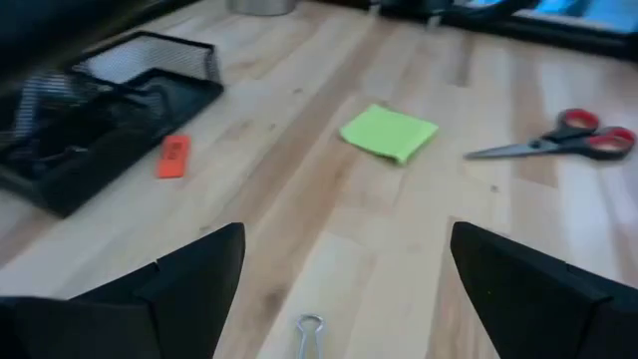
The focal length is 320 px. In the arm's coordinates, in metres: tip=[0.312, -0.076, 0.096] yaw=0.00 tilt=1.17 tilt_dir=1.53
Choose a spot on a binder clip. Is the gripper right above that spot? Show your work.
Binder clip: at (309, 327)
Spot straight below the gripper: (321, 352)
Offset right in the image ≈ -0.007 m
Offset up in the image ≈ 0.014 m
Image right, in the arm's axes = (cos(yaw), sin(yaw)) = (cos(0.00), sin(0.00)) = (1.000, 0.000)
Image up, in the arm's axes = (-sin(yaw), cos(yaw)) = (0.000, 1.000)
Move = offset right * image right + offset up * image up = -0.007 * (1.000, 0.000) + 0.014 * (0.000, 1.000) = (-0.007, 0.014) m
New position = tip + move = (0.312, -0.076) + (-0.007, 0.014) = (0.305, -0.062) m
Length of the move = sqrt((-0.007)^2 + 0.014^2) = 0.016 m
Lined up (within 0.02 m)? 0.016 < 0.02, so yes
